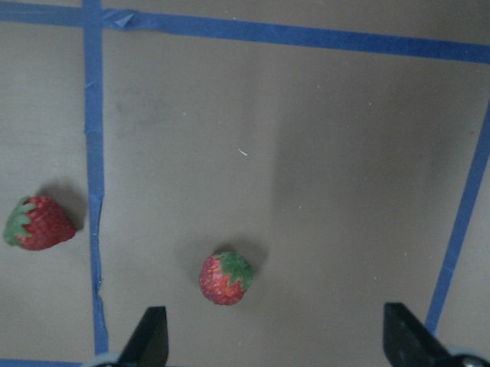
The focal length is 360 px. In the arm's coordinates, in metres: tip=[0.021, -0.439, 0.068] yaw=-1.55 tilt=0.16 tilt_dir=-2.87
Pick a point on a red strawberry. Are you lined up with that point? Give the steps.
Red strawberry: pixel (38, 225)
Spot straight below the gripper: (261, 243)
Offset right in the image ≈ -0.124 m
Offset up in the image ≈ 0.029 m
Image right, in the arm's axes = (cos(yaw), sin(yaw)) = (cos(-1.55), sin(-1.55)) = (0.021, -1.000)
Image up, in the arm's axes = (-sin(yaw), cos(yaw)) = (1.000, 0.021)
Move = offset right × image right + offset up × image up = -0.124 × (0.021, -1.000) + 0.029 × (1.000, 0.021) = (0.026, 0.125) m
New position = tip + move = (0.021, -0.439) + (0.026, 0.125) = (0.047, -0.314) m
Distance to move = √(0.026² + 0.125²) = 0.128 m
Lined up (within 0.02 m)? 0.128 ≥ 0.02, so no
